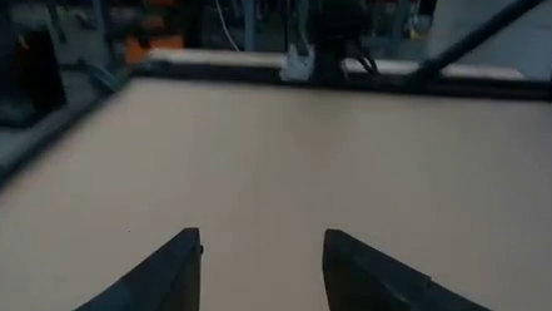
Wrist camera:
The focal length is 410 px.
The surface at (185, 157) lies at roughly 535 mm from the camera.
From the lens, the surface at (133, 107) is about 666 mm away.
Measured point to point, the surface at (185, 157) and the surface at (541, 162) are 460 mm apart.
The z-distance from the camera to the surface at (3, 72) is 2281 mm.
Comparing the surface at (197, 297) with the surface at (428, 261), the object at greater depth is the surface at (428, 261).
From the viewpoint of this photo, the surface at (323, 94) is 731 mm away.
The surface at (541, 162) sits 555 mm from the camera.
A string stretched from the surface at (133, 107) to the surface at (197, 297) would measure 624 mm.
